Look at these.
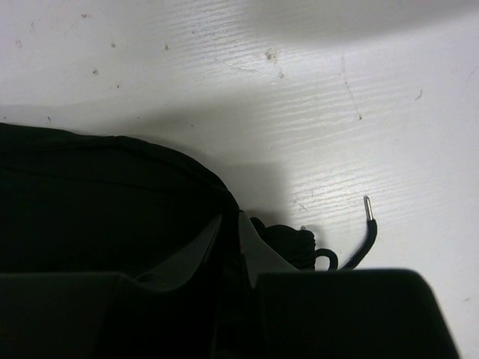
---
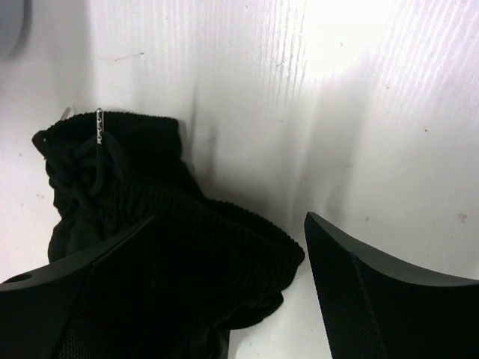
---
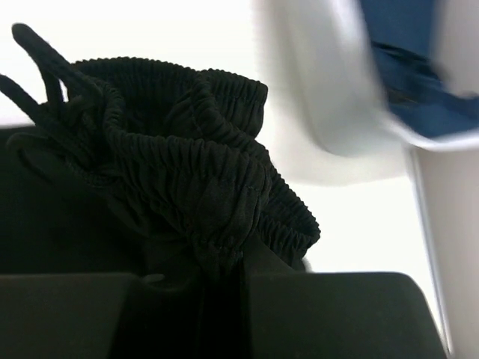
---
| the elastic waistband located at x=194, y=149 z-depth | 9.6 centimetres. |
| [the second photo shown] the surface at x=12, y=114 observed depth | 26.5 centimetres. |
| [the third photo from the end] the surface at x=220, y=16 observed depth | 16.3 centimetres. |
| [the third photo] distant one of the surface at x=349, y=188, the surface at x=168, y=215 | The surface at x=349, y=188. |
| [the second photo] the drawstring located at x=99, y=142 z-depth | 16.2 centimetres. |
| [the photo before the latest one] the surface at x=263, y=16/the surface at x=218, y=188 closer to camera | The surface at x=263, y=16. |
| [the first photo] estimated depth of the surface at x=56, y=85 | 17.5 centimetres. |
